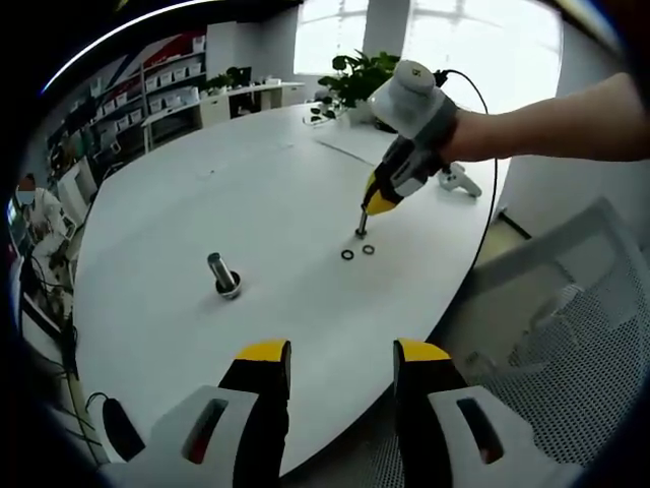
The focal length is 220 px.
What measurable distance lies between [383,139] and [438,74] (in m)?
0.601

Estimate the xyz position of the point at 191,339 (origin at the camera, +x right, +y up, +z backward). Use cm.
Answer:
(-18.5, -11.5, -20.5)

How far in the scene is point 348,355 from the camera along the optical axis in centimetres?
22.1

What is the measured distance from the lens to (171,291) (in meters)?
0.244

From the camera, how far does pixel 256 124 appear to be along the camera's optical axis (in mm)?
776

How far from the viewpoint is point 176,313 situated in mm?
223

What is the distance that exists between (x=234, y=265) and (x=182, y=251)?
114mm

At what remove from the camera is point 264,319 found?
24.0 centimetres

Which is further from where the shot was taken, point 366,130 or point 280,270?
point 366,130

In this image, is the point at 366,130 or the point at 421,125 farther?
the point at 366,130

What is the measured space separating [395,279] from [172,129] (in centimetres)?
554.9

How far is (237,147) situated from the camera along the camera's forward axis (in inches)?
22.98

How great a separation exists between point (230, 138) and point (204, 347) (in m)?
0.732

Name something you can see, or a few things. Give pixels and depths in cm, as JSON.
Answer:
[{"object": "white counter", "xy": [183, 214], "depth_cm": 35.7}, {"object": "threaded stud", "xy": [362, 224], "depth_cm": 32.7}]

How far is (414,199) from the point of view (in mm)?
443

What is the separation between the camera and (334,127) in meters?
0.756

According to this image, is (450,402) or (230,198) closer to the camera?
(450,402)

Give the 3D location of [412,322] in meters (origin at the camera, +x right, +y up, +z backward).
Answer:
(0.095, -0.096, -0.253)
